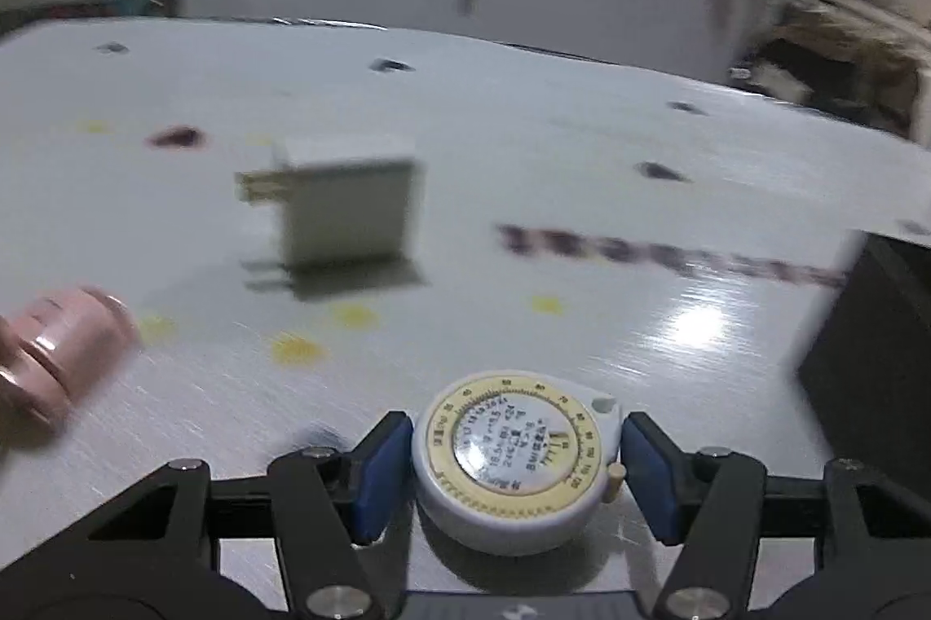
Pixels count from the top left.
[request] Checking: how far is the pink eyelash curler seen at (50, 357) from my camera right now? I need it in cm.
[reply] Around 14 centimetres
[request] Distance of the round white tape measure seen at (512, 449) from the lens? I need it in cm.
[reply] Around 13 centimetres
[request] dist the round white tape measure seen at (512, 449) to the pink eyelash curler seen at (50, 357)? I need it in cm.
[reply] Around 14 centimetres
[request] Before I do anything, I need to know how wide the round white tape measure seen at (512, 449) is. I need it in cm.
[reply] Around 4 centimetres
